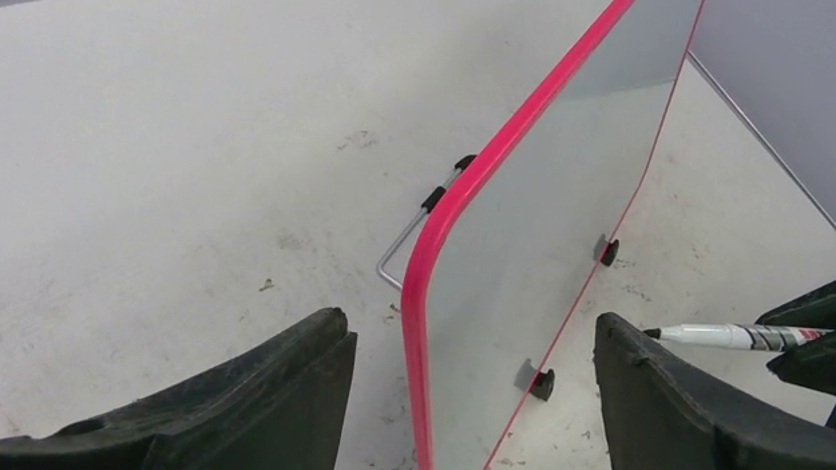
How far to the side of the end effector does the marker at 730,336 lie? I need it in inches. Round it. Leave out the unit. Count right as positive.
4
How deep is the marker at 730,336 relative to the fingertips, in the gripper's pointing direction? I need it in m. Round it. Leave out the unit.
0.03
